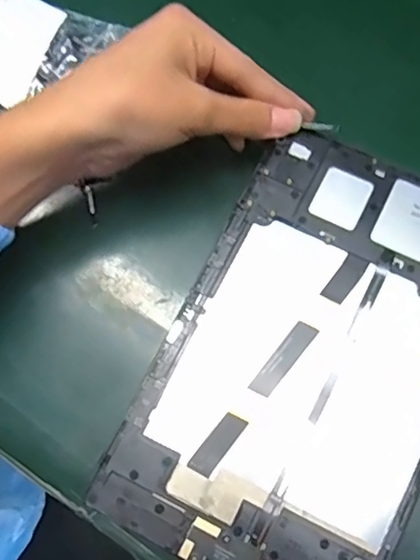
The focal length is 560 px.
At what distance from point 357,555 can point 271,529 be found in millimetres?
43

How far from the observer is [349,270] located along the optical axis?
307 millimetres

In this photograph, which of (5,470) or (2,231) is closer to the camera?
(2,231)

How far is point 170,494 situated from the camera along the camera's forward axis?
0.280 meters

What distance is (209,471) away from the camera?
0.928 feet

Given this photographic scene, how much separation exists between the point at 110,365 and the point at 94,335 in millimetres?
20

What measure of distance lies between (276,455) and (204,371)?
0.058m

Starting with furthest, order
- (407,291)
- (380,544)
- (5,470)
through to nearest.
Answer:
(5,470) > (407,291) > (380,544)

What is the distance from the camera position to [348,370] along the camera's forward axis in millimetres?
289

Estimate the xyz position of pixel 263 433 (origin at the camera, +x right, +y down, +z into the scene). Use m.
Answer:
(0.028, 0.079, 0.286)

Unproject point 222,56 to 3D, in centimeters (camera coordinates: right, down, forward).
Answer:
(0.7, -11.7, 30.5)

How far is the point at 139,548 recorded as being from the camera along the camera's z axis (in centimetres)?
29.9

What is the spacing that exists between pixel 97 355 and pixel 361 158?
19.1cm

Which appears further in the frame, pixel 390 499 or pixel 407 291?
pixel 407 291

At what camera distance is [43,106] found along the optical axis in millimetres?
282

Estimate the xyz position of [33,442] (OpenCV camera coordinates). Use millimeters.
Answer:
(-101, 93, 325)

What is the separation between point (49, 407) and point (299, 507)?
0.154 m

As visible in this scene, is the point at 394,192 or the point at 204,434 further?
the point at 394,192

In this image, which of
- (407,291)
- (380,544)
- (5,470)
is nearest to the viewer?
(380,544)

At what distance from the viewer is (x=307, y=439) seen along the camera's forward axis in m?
0.282

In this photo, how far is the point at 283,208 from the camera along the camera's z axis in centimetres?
31.9

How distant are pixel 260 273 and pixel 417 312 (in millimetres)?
88

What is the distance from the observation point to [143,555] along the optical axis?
296 mm
